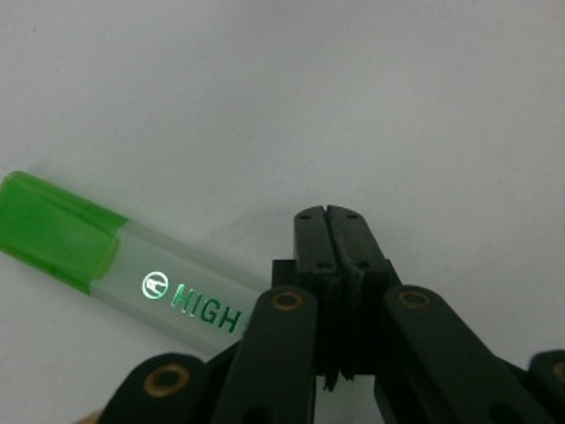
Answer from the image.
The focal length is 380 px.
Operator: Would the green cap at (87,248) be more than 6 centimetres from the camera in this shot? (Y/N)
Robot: Y
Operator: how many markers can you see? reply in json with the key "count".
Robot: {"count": 1}
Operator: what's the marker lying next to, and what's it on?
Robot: it's lying on a plain pale surface, next to the black gripper.
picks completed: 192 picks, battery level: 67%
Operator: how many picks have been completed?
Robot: 192 picks
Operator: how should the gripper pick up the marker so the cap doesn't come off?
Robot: grip it gently around the middle of the barrel rather than pulling on the cap.
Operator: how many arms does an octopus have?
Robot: eight arms
